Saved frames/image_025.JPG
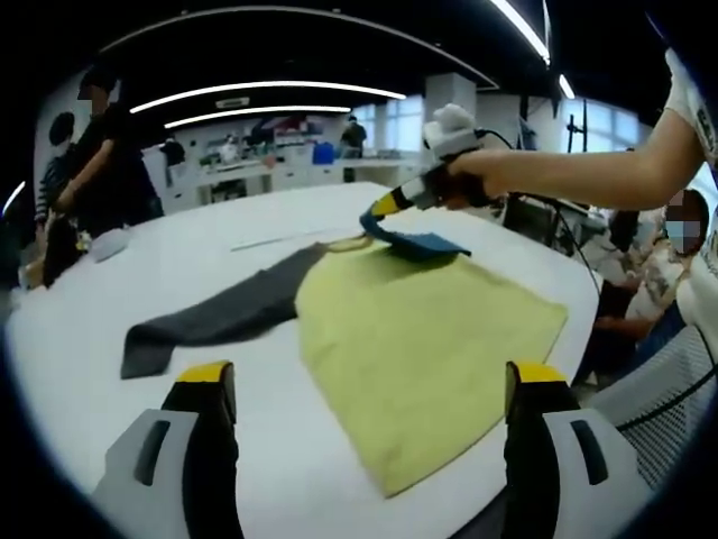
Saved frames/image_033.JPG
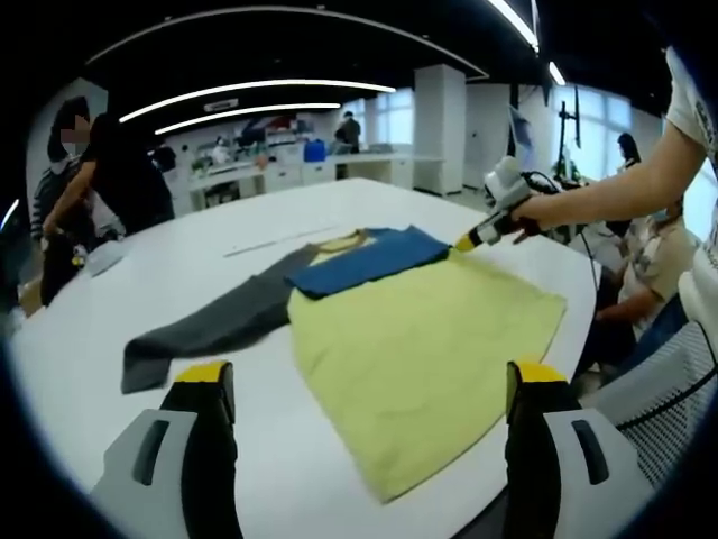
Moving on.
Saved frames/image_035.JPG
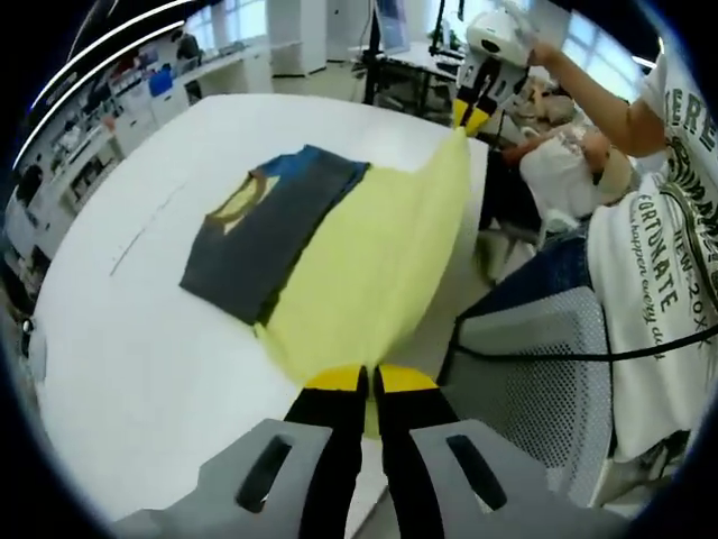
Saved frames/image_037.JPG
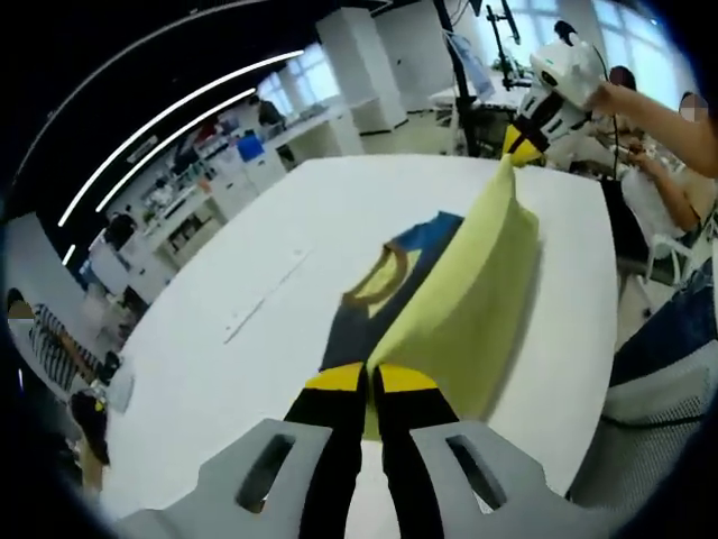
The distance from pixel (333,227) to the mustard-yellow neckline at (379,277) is 0.221 m.
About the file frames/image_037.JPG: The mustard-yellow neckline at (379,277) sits 0.378 m from the camera.
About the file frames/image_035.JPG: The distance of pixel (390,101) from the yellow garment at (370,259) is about 2.366 m.
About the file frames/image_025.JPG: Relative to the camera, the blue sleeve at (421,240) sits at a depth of 0.507 m.
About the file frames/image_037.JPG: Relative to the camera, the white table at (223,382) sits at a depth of 0.325 m.
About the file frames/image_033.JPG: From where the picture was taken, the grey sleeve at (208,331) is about 0.260 m away.
